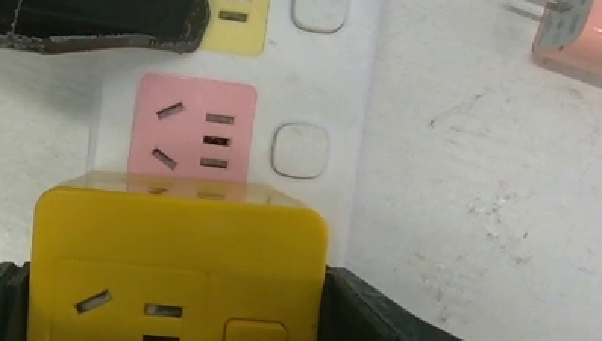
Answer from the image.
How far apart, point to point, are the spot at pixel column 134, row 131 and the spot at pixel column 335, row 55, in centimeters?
Close to 6.2 centimeters.
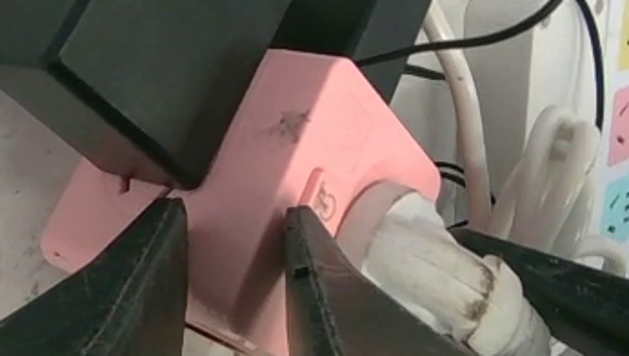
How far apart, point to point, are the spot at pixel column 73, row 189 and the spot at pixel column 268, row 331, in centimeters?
Close to 5.6 centimeters.
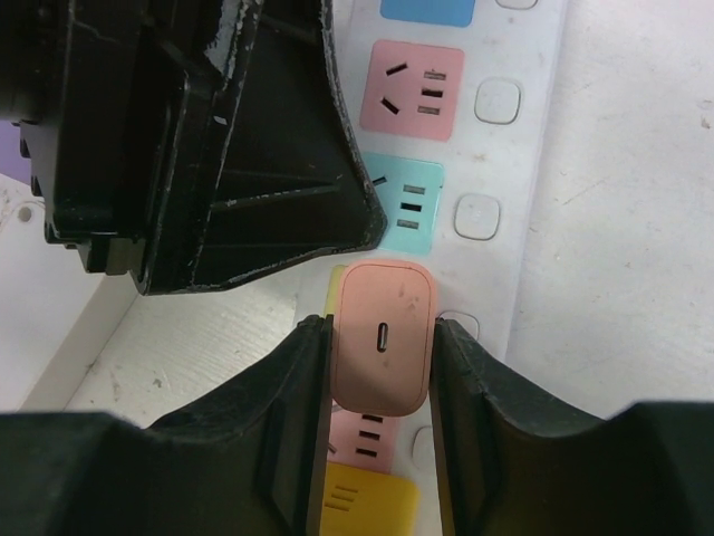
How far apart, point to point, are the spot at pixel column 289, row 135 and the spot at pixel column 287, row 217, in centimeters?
Close to 2.5 centimeters.
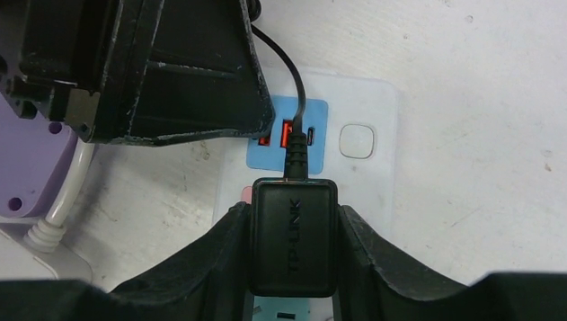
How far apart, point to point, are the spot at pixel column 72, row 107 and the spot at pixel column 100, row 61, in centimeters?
Close to 1.4 centimeters.
